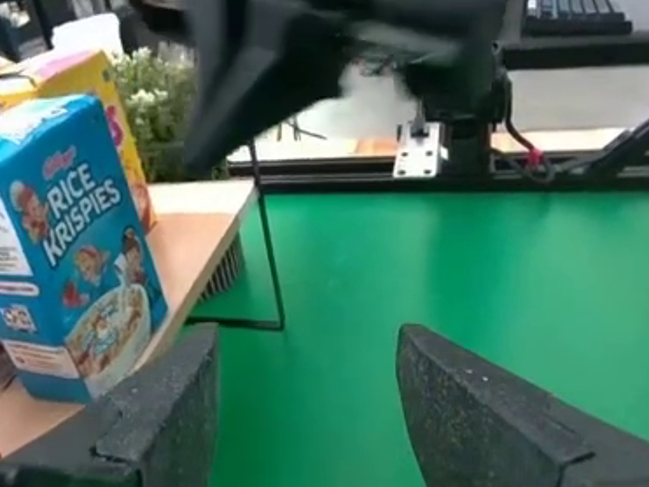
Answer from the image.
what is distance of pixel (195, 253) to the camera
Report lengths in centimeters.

Somewhere near 35.1cm.

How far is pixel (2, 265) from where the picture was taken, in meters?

I'd estimate 0.205m.

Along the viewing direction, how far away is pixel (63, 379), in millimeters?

235mm from the camera.

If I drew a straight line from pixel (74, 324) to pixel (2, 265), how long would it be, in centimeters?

Roughly 3.8cm in a straight line.

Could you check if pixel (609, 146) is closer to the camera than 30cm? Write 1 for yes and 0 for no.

0

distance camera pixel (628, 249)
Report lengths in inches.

22.1in.

